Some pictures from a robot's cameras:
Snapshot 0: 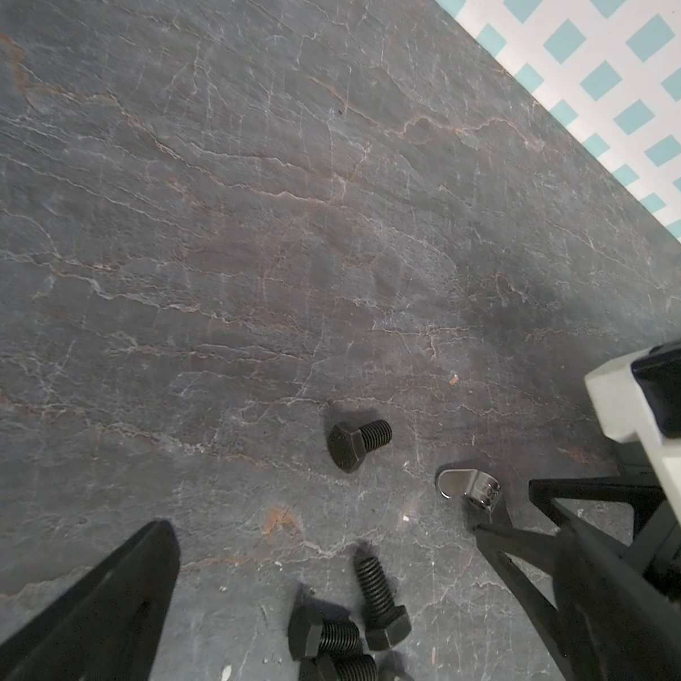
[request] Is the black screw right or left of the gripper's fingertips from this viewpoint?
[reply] Right.
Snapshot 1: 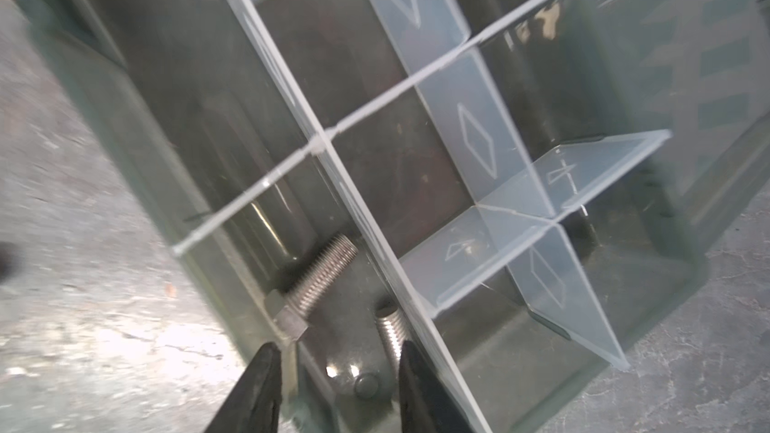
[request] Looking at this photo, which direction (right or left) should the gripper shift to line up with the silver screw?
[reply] Left.
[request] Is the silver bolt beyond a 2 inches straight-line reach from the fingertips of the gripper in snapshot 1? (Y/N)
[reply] Y.
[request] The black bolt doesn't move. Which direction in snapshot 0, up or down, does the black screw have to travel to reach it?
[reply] Up.
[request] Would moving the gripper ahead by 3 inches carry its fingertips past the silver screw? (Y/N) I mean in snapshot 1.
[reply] Y.
